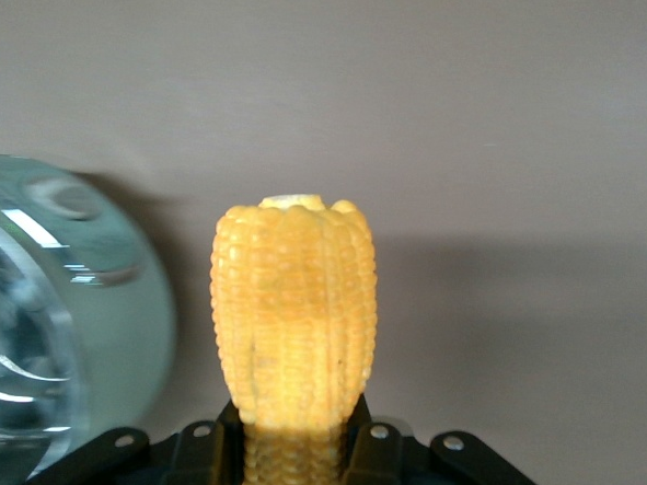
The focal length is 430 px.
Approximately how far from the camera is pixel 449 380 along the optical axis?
35.6cm

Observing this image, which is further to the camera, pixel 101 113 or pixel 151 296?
pixel 101 113

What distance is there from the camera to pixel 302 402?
118 millimetres

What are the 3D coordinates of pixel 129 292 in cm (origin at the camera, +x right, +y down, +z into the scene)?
(-13.0, 3.4, 28.4)

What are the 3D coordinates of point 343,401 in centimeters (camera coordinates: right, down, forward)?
(0.6, 4.6, 12.3)

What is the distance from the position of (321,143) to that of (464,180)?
4.57 inches

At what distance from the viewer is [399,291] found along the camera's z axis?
1.140 feet

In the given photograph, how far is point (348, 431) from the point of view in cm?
12.1

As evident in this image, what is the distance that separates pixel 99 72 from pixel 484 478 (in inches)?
14.92

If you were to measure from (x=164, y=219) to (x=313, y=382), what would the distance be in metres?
0.277

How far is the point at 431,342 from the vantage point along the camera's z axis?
35.2 cm

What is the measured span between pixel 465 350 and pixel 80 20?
0.409m

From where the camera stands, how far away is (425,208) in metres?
0.336

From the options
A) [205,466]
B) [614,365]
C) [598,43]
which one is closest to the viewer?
[205,466]

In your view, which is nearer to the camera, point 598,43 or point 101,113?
point 598,43

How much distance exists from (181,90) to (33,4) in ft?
0.438

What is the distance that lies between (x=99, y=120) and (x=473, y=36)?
30.2 centimetres

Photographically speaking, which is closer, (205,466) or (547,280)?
(205,466)

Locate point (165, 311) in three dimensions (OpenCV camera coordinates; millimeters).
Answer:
(-121, 53, 327)

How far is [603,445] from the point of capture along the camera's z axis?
0.353 metres

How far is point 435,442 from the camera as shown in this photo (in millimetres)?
109

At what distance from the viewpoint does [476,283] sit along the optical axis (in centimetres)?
34.1

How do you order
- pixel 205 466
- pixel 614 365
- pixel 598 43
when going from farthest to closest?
pixel 614 365
pixel 598 43
pixel 205 466
